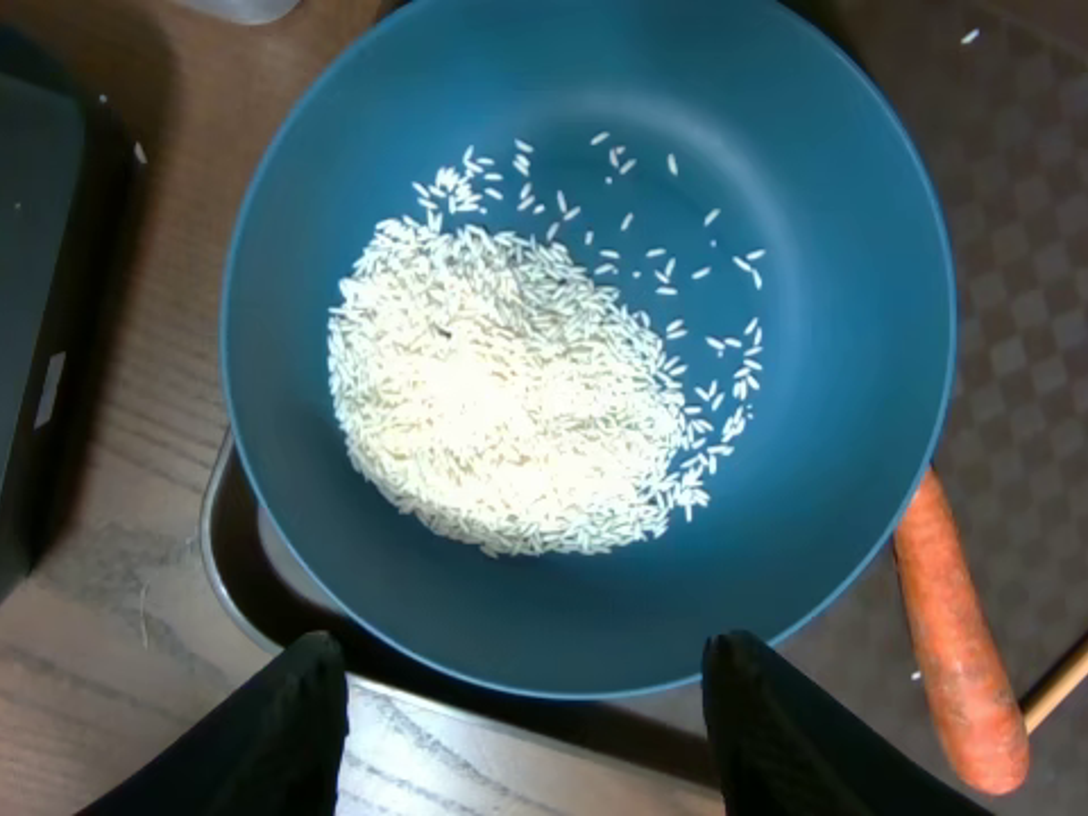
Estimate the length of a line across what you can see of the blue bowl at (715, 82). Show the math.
Physical size ≈ 19.9 cm
Edge pixels: (223, 349), (953, 349)
Size in pixels = 953 - 223 = 730 px
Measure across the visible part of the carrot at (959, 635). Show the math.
Physical size ≈ 2.5 cm
Edge pixels: (916, 650), (987, 626)
Size in pixels = √((987 - 916)² + (650 - 626)²) = 75 px
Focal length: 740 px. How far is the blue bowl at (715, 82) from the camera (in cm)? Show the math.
Distance = focal length × physical size / size in pixels = 740 × 19.9 / 730 = 20.2 cm
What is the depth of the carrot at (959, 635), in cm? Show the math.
Distance = focal length × physical size / size in pixels = 740 × 2.5 / 75 = 24.7 cm
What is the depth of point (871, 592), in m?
0.268
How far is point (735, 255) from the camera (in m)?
0.241
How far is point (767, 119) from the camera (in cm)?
21.6
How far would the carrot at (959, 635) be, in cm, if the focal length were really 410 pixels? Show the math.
Distance = focal length × physical size / size in pixels = 410 × 2.5 / 75 = 13.7 cm
